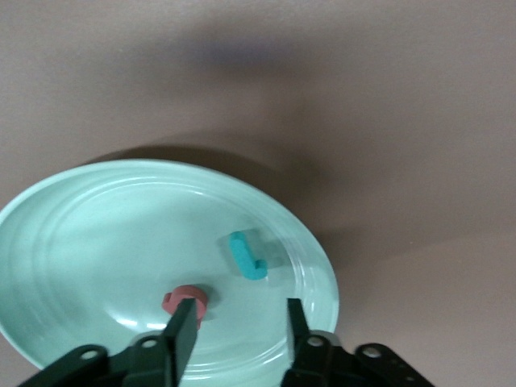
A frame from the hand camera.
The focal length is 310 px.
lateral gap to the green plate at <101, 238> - left: 80 mm
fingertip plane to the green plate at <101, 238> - 16 mm
